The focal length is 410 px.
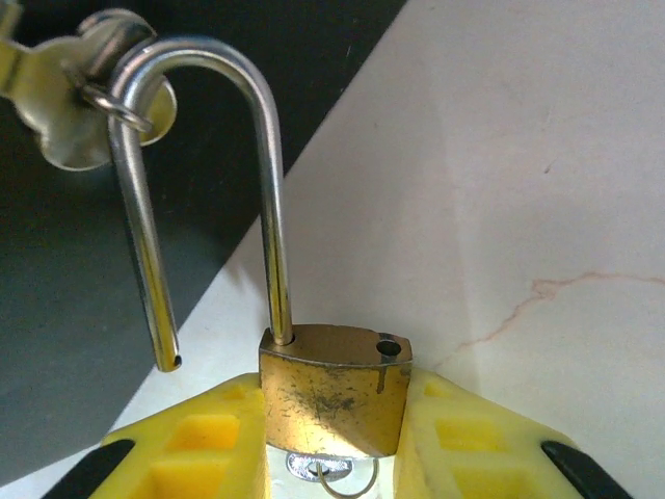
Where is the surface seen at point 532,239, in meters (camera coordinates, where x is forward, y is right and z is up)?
(0.085, 0.042, 0.002)

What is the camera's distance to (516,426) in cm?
6.8

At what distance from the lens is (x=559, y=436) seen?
0.07 m

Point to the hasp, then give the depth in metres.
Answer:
(57, 114), 0.052 metres

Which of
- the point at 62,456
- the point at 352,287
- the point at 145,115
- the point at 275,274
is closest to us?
the point at 145,115

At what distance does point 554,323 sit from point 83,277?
0.09 metres

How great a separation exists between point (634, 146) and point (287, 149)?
0.237 ft

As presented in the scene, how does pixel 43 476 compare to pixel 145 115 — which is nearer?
pixel 145 115

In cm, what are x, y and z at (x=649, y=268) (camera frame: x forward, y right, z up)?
(7.6, 6.0, -0.4)

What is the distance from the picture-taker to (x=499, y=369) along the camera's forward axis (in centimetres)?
8.7

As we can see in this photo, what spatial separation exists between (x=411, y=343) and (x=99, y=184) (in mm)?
71

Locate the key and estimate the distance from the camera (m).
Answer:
(317, 469), 0.089 m

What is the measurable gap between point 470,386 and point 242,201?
66 mm

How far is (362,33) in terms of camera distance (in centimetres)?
9.0

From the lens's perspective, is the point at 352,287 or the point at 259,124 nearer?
the point at 259,124

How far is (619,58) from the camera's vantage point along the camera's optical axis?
79 millimetres

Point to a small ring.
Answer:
(108,105)

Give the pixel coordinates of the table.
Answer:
[540, 156]

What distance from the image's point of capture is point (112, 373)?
0.11 metres

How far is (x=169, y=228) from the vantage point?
0.08 metres

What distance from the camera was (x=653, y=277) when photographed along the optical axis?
76 millimetres
